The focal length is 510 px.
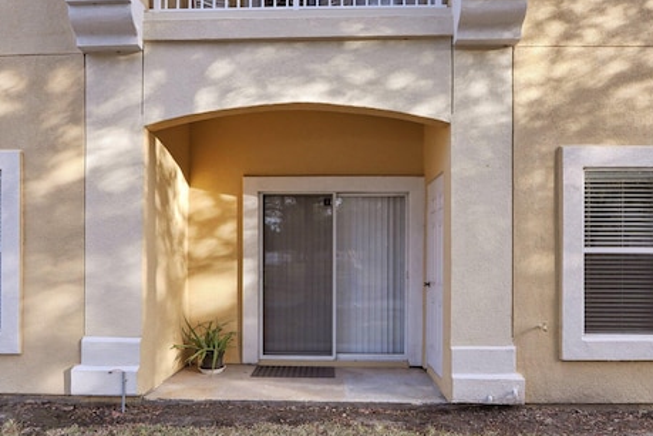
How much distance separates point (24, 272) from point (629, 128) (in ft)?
20.4

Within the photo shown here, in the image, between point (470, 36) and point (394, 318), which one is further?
point (394, 318)

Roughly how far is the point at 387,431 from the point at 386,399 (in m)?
0.86

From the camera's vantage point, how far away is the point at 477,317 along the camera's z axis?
16.2ft

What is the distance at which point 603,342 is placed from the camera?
4844mm

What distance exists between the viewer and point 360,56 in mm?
5177

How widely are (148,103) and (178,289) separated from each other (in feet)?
7.52

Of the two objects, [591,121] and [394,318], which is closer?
[591,121]

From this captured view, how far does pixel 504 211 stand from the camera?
5005 mm

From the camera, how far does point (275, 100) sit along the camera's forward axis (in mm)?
5198

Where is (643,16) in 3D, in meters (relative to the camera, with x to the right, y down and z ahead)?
(3.11, -1.97, 5.10)

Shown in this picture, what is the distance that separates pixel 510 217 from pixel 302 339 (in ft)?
10.5

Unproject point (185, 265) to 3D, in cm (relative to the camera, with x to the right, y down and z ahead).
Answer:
(-182, 62, 660)

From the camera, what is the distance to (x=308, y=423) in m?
4.49

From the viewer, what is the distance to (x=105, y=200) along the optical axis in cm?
521

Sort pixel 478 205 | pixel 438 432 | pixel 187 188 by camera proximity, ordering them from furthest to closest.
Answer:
pixel 187 188
pixel 478 205
pixel 438 432

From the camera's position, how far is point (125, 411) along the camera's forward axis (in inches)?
191

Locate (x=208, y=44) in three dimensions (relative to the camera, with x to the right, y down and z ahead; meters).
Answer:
(-1.19, -1.73, 5.26)

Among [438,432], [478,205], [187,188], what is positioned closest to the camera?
[438,432]

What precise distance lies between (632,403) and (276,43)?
16.3 ft

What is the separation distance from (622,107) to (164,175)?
15.8 feet

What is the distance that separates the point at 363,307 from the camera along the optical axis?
6794mm

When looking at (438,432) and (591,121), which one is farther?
(591,121)
